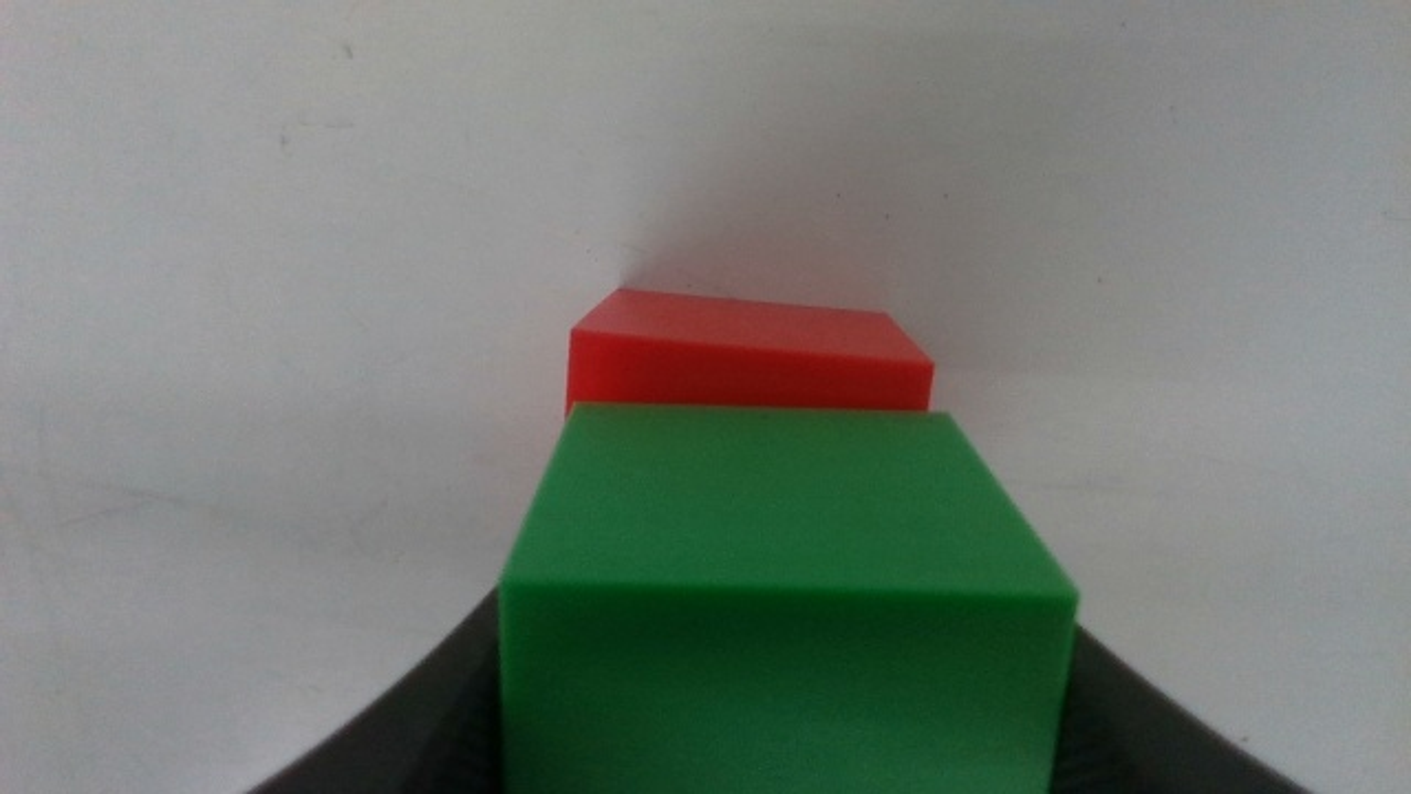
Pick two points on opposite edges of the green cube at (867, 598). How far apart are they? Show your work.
True size ≈ 5.6 cm
Edge pixels: (501, 598), (1076, 598)
Size in pixels = 1076 - 501 = 575 px
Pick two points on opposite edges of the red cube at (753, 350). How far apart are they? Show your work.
True size ≈ 5.9 cm
Edge pixels: (569, 350), (920, 350)
Size in pixels = 920 - 569 = 351 px
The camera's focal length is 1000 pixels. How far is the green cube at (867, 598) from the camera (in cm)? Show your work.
Depth = focal length · true size / size in pixels = 1000 · 5.6 / 575 = 9.7 cm
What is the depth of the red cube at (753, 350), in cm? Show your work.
Depth = focal length · true size / size in pixels = 1000 · 5.9 / 351 = 16.8 cm
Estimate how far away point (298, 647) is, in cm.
20.1
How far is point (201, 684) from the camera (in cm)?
20.4
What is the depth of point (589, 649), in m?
0.10
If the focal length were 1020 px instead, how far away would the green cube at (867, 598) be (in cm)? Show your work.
Depth = focal length · true size / size in pixels = 1020 · 5.6 / 575 = 9.9 cm
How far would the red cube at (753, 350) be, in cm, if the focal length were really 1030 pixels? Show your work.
Depth = focal length · true size / size in pixels = 1030 · 5.9 / 351 = 17.3 cm
